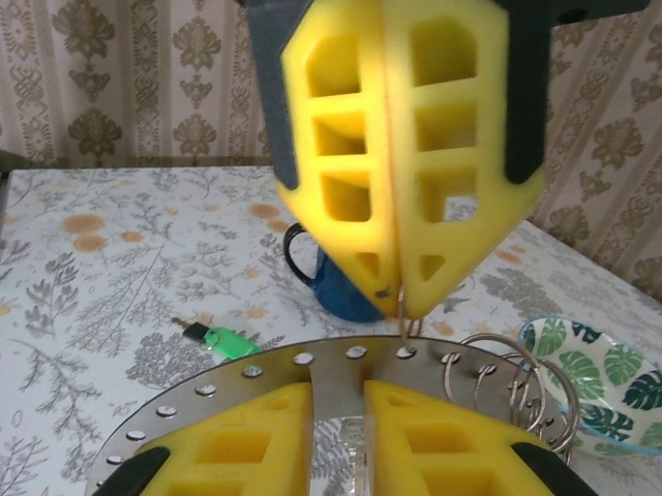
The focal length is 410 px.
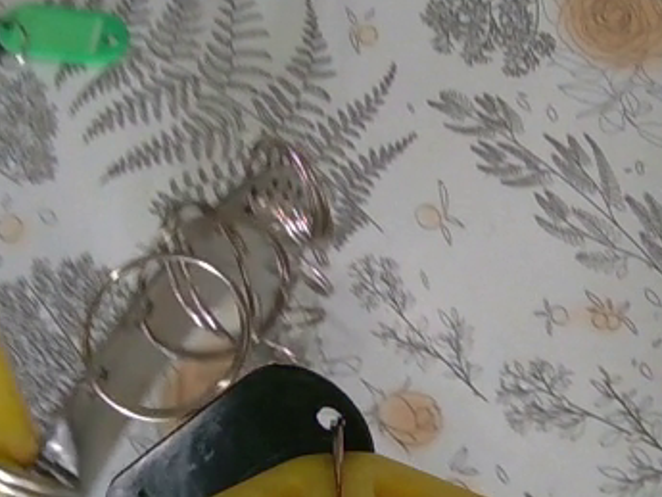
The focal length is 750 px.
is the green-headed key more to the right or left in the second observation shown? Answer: left
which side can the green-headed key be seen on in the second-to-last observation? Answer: left
